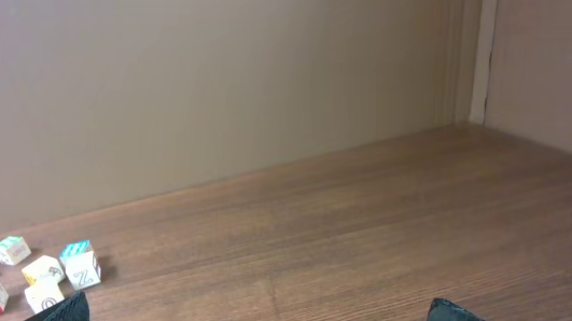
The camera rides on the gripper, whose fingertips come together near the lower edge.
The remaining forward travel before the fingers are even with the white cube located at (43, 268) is 266 mm.
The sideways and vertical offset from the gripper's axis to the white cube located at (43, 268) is 260 mm to the left and 193 mm down.
